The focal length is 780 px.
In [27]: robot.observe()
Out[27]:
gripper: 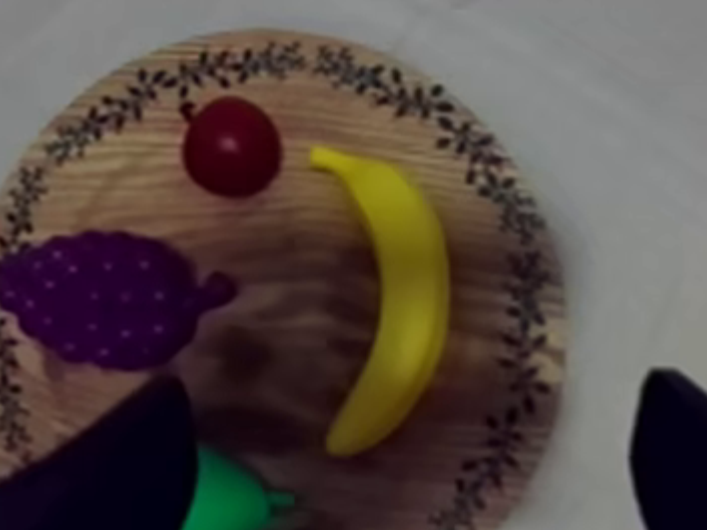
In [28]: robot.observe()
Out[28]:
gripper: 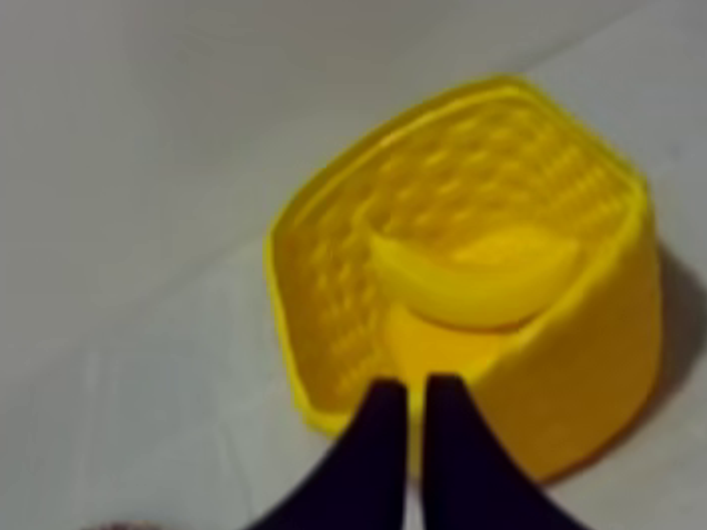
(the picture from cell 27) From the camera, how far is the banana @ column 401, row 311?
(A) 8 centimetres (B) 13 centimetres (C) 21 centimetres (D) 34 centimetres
D

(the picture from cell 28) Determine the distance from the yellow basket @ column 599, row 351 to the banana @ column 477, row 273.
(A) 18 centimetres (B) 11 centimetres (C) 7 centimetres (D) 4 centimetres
A

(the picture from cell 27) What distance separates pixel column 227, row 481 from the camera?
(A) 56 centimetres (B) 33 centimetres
B

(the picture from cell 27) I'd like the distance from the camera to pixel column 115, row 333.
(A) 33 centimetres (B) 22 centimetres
A

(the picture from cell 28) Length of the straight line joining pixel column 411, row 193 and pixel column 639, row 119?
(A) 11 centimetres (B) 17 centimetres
B

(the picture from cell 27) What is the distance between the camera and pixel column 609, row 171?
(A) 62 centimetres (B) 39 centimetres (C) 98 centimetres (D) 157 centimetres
B

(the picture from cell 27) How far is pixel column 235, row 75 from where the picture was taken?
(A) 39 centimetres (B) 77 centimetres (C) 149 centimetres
A

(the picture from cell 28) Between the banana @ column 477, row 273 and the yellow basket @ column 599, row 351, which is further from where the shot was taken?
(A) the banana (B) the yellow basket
A

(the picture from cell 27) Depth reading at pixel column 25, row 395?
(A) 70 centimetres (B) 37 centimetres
B

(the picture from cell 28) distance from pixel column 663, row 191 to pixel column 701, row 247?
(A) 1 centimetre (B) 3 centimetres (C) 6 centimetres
C

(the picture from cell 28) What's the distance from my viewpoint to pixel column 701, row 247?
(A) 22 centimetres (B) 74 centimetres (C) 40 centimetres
C

